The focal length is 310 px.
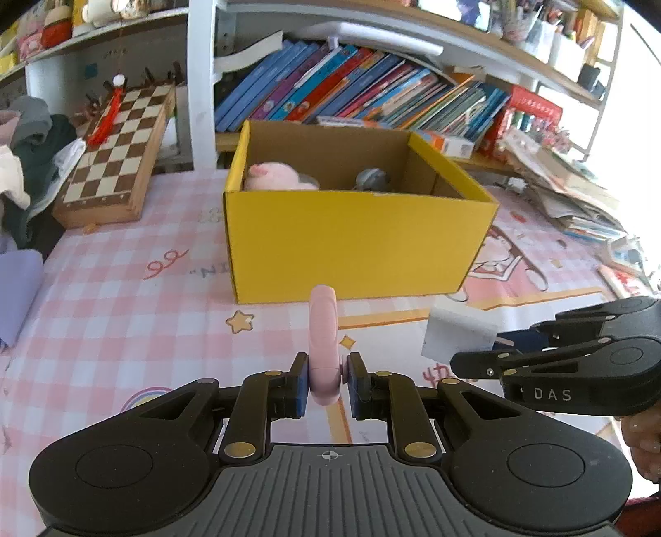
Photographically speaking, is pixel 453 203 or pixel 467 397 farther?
pixel 453 203

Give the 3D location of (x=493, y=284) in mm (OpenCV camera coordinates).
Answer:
(204, -1, 351)

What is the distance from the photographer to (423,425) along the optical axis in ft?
0.225

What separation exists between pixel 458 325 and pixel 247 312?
0.184 meters

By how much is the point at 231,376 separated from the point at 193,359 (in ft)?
0.122

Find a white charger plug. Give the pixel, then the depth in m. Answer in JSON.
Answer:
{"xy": [455, 335], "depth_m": 0.194}

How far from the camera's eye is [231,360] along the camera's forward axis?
0.240 meters

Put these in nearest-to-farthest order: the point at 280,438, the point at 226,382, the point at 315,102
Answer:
the point at 280,438, the point at 226,382, the point at 315,102

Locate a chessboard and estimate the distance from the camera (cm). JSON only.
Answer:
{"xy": [120, 153], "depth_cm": 34.4}

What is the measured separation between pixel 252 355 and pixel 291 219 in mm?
115

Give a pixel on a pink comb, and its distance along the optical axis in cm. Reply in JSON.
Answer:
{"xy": [324, 335], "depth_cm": 13.0}

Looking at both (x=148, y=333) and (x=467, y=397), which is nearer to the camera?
(x=467, y=397)

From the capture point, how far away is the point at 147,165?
371 mm

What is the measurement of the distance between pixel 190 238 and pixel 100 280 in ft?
0.410

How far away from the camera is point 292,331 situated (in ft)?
0.883

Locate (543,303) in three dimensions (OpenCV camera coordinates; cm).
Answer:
(28.2, 2.5, 34.0)

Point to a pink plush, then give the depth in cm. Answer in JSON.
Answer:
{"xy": [275, 178], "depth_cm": 28.6}

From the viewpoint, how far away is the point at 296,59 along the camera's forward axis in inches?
17.89

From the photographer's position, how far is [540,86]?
665 millimetres

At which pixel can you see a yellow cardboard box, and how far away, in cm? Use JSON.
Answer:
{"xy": [355, 244], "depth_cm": 25.3}

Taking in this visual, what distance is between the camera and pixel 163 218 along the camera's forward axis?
37.0cm

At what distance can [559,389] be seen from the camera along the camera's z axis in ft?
0.337
